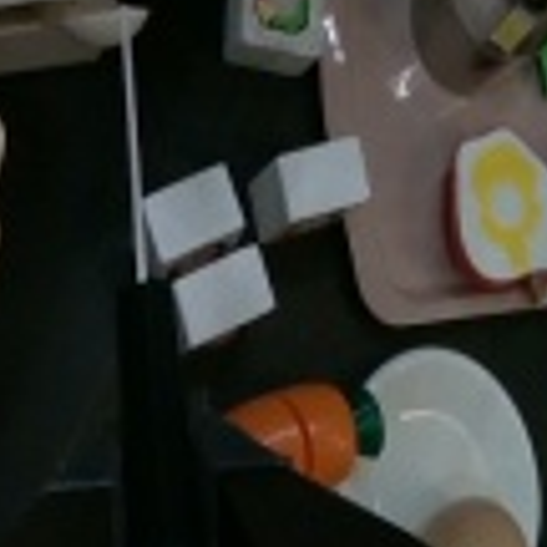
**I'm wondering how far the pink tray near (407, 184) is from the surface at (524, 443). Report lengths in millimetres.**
103

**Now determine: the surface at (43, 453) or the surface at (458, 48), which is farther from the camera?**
surface at (458, 48)

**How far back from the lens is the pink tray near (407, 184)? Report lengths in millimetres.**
385

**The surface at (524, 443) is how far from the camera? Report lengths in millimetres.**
383

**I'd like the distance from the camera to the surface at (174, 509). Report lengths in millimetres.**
114

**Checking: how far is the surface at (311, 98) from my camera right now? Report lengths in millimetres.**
375

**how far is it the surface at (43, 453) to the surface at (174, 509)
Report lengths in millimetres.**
213

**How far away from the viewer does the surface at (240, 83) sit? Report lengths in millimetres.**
363

